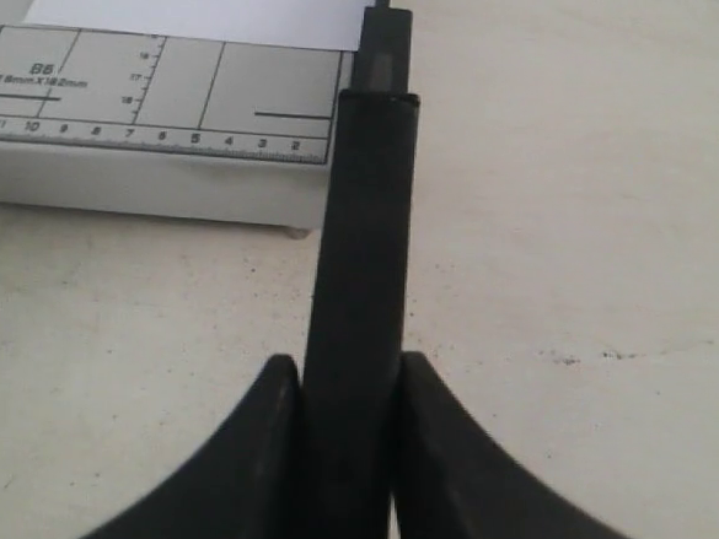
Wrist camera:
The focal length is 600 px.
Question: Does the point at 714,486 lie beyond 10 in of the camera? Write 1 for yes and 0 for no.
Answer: 0

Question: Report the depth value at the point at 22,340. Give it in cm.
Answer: 18.5 cm.

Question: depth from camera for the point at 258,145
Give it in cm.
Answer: 17.6 cm.

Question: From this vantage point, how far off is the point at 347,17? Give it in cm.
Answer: 20.4 cm.

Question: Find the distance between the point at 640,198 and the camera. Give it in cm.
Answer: 21.1 cm.

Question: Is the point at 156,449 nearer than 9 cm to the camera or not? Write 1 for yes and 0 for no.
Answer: 0

